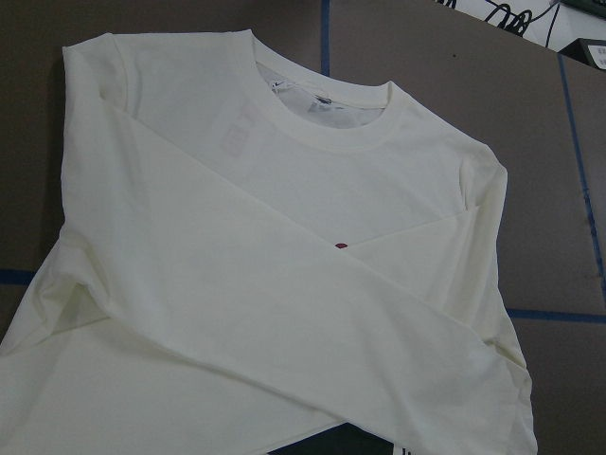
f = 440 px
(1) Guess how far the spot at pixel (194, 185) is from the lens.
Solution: Roughly 0.368 m.
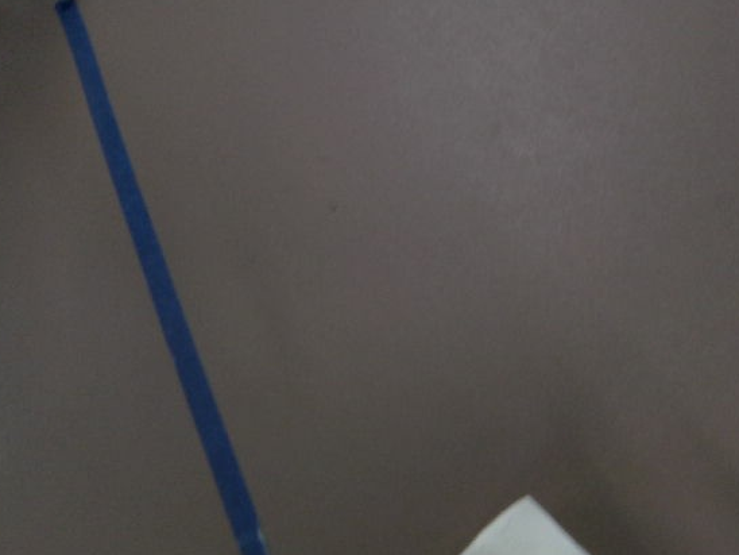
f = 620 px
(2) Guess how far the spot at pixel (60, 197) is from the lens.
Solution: Roughly 0.271 m.
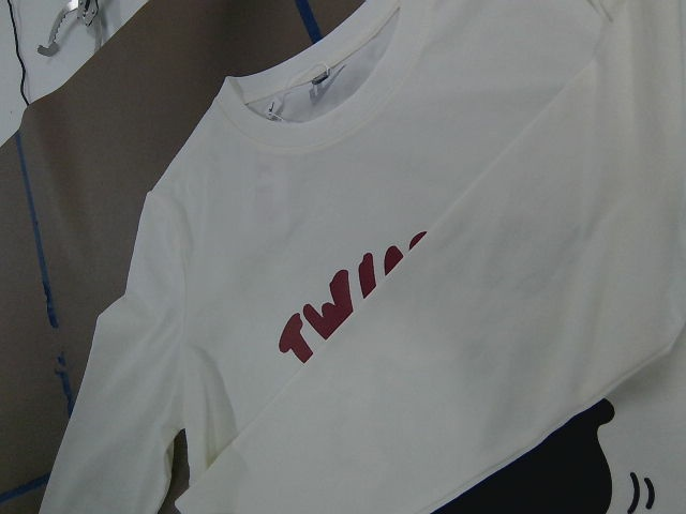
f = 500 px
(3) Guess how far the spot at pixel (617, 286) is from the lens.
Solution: Roughly 0.278 m.
